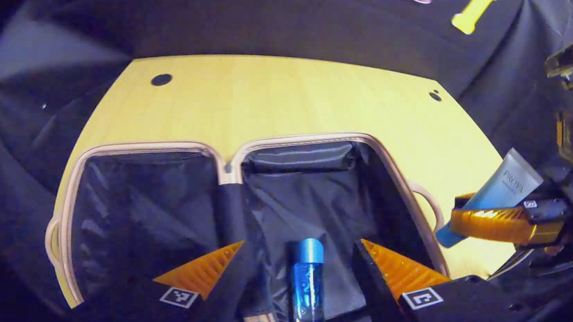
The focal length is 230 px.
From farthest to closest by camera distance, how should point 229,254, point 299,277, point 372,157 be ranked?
1. point 372,157
2. point 299,277
3. point 229,254

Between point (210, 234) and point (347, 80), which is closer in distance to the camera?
point (210, 234)

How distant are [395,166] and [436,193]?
0.654 feet

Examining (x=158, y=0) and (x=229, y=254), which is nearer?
(x=229, y=254)

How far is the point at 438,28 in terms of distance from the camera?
435mm

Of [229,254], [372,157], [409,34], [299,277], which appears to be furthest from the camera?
[409,34]

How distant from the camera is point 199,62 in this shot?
0.501m

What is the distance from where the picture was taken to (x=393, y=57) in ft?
1.842

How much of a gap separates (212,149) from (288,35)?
41.1 centimetres

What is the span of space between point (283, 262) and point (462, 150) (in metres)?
0.580

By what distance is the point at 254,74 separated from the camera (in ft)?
1.645

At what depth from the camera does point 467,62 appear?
1.763 feet

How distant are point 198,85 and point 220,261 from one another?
450 millimetres

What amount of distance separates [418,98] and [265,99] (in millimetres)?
486

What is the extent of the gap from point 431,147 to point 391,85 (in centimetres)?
26.0

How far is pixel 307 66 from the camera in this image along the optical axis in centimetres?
55.7

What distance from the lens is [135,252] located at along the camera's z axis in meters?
0.207

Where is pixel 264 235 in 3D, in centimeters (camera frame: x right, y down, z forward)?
(-3.0, 11.0, 27.4)

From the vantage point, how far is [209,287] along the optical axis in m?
0.084

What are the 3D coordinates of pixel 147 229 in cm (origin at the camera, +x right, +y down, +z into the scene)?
(-17.6, 10.0, 23.0)

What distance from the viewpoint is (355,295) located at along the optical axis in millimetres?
236

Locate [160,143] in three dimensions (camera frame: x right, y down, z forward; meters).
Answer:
(-0.171, -0.023, 0.267)

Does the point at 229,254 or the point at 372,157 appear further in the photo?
the point at 372,157
